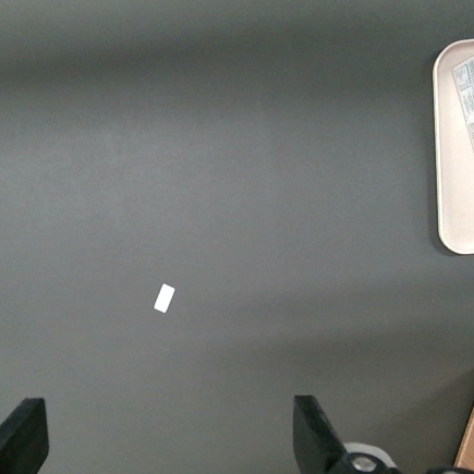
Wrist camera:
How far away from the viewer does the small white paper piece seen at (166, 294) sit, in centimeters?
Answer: 56.4
